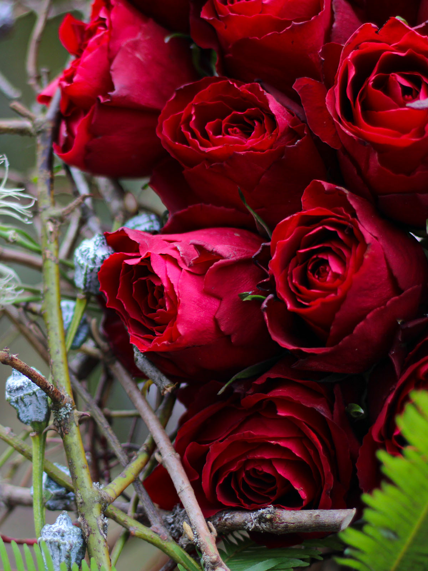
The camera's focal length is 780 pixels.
### Let me check the distance from the green stem near x=60, y=353 to the green leaf near x=251, y=371. Use mm. Reply in plain English.
Somewhere around 54 mm.

### Looking at this photo, what's the depth of the thin twig near x=119, y=454? Use mm. Reply in plain English.
Its depth is about 220 mm.

### Which sits further from the lens, the green stem near x=60, y=353 or the bare branch near x=284, y=521? Reply in plain English.
The farther one is the green stem.

